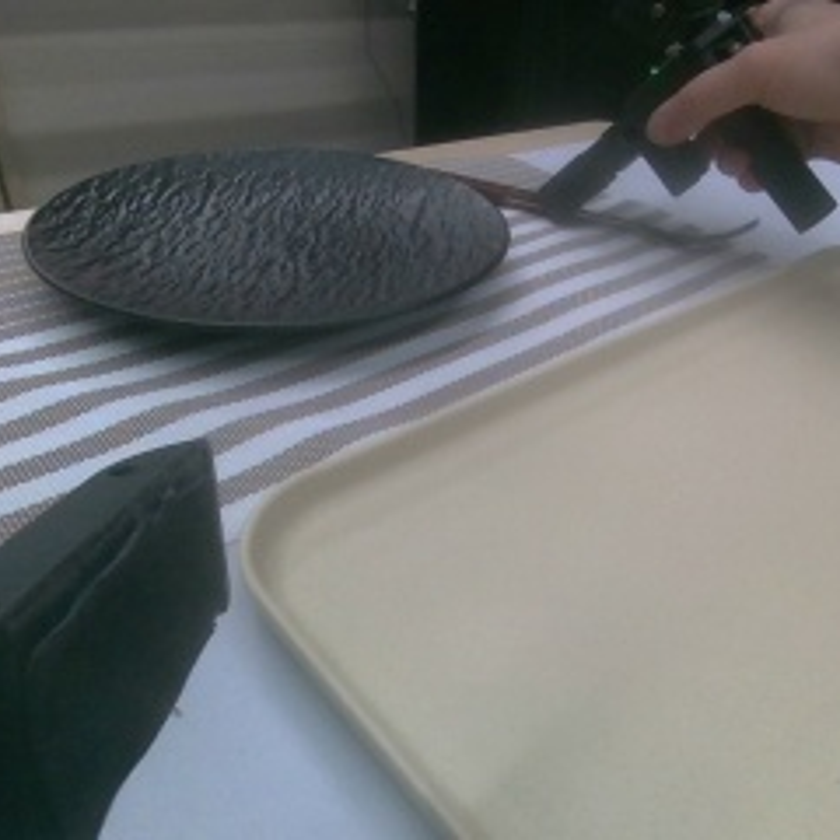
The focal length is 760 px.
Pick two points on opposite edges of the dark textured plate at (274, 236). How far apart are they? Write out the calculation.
Physical size ≈ 20.3 cm
Edges: (26, 239), (509, 239)
Size in pixels = 509 − 26 = 483 px
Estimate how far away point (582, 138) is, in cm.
64.3
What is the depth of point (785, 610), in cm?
20.6
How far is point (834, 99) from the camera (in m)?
0.336
